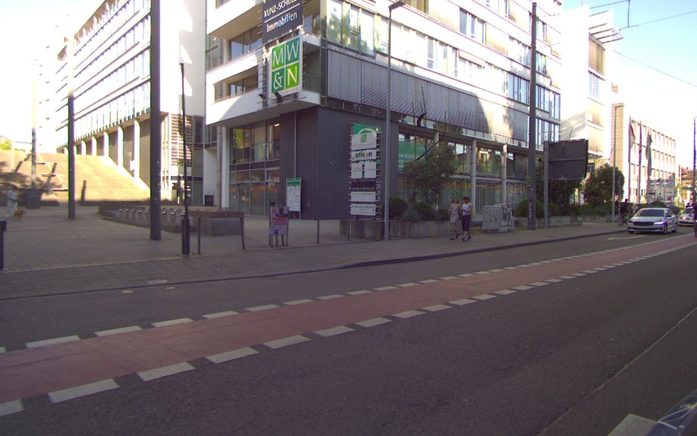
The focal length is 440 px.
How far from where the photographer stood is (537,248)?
16.2 m

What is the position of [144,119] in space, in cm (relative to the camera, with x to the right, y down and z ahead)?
(-2198, -1021, 4564)

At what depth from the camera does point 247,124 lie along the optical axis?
103 feet

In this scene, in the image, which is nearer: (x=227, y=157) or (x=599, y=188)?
(x=227, y=157)

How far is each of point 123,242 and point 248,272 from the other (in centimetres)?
598

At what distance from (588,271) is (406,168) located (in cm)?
1091

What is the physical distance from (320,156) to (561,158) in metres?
13.9

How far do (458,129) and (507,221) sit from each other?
1358 cm

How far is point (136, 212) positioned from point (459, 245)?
15550 mm

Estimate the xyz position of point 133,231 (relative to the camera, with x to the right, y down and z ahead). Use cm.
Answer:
(-821, 48, 1630)

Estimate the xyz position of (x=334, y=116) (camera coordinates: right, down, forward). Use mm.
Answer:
(-848, -5636, 25284)

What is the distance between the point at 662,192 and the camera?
52.6m

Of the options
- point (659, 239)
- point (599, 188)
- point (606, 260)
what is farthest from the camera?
point (599, 188)

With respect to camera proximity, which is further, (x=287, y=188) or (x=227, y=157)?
(x=227, y=157)

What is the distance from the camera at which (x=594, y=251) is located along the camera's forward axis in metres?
15.4

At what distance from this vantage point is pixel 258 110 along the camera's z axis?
2650 cm

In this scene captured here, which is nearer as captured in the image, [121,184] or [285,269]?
[285,269]

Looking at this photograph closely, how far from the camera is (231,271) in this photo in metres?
10.2

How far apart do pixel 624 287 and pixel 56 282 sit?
10684 mm

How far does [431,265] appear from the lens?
11.8 metres

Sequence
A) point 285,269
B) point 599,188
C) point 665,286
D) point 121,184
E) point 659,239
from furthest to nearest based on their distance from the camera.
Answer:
point 121,184, point 599,188, point 659,239, point 285,269, point 665,286

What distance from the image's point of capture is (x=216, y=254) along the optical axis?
11.8m

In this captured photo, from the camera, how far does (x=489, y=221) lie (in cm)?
2179
